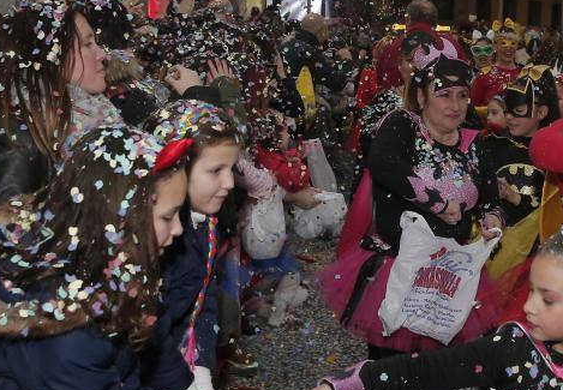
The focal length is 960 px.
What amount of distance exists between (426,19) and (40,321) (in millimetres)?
6185

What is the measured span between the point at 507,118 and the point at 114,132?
387 centimetres

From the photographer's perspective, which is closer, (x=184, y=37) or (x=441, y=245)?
(x=441, y=245)

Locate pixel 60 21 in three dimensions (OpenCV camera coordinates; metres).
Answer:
(-0.79, -0.62, 3.38)

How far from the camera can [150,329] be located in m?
2.48

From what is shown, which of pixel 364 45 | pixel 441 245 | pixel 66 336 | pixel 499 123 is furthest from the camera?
pixel 364 45

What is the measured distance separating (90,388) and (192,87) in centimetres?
228

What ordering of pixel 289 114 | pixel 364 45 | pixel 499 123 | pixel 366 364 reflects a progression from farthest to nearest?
pixel 364 45 → pixel 289 114 → pixel 499 123 → pixel 366 364

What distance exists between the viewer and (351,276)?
4.41 meters

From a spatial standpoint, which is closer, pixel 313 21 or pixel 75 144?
pixel 75 144

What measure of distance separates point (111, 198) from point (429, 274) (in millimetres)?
2150

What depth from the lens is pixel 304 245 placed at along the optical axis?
9331 mm

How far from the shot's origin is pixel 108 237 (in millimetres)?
2276

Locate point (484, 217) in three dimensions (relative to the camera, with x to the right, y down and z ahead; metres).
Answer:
(0.90, 0.10, 4.33)

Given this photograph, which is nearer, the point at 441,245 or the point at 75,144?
the point at 75,144

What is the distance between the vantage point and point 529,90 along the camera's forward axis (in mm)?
5786

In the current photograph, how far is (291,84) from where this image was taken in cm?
805

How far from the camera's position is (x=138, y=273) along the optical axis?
91.4 inches

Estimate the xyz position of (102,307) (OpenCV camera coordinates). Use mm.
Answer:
(-416, 262, 2234)

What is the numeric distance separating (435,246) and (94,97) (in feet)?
5.37

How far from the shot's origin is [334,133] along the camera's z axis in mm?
13988

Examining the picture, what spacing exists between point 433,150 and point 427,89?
0.91ft

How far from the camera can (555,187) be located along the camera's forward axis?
14.1ft
